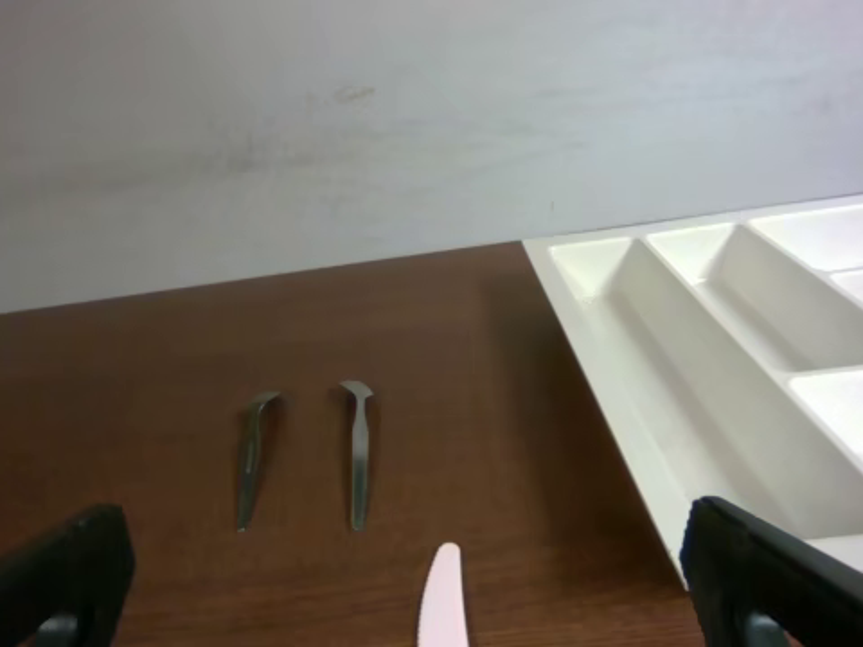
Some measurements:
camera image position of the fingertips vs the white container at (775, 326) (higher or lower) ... lower
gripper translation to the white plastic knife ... 1.5 centimeters right, then 16.2 centimeters down, then 11.1 centimeters forward
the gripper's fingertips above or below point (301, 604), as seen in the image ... above
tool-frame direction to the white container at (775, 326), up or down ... down
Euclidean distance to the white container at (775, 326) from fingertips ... 40.9 centimeters
